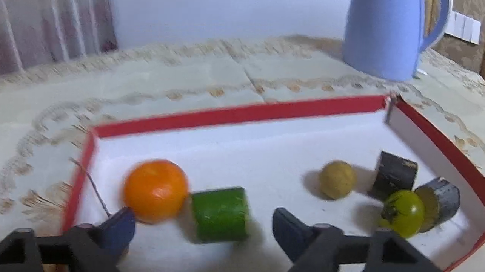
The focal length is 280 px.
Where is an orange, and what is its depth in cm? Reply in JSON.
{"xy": [156, 190], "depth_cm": 17.0}
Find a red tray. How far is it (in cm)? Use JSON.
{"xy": [239, 113], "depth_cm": 24.7}
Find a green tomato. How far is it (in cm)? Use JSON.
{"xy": [404, 213], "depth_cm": 14.2}
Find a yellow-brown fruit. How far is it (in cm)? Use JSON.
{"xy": [337, 179], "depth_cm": 18.3}
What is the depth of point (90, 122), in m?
0.305
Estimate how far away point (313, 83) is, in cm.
37.0
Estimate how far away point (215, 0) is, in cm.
99.4
